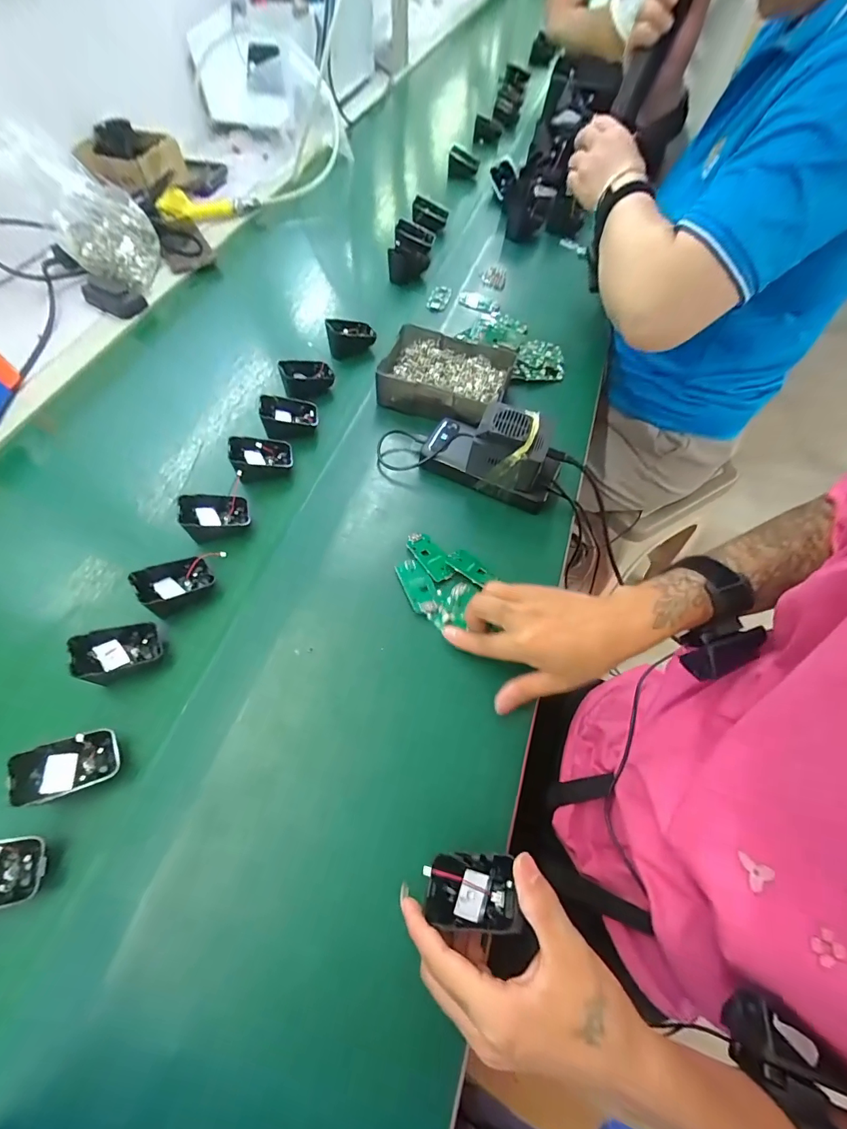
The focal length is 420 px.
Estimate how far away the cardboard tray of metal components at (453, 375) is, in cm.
54.9
